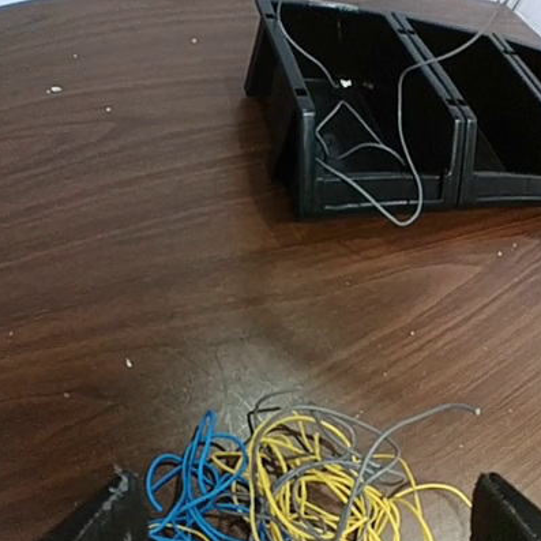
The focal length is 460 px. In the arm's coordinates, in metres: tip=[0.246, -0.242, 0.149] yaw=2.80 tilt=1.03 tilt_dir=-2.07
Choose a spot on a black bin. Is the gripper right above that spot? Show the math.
Black bin: pixel (511, 184)
Going straight down, the gripper lands at: (239, 516)
Error right in the image ≈ 0.187 m
Error up in the image ≈ 0.229 m
Image right, in the arm's axes = (cos(yaw), sin(yaw)) = (cos(2.80), sin(2.80)) = (-0.942, 0.335)
Image up, in the arm's axes = (-sin(yaw), cos(yaw)) = (-0.335, -0.942)
Move = error right · image right + error up · image up = 0.187 · (-0.942, 0.335) + 0.229 · (-0.335, -0.942) = (-0.253, -0.153) m
Target = tip + move = (0.246, -0.242) + (-0.253, -0.153) = (-0.007, -0.395) m
Distance to move = √((-0.253)² + (-0.153)²) = 0.296 m
Lined up (within 0.02 m)? 0.296 ≥ 0.02, so no
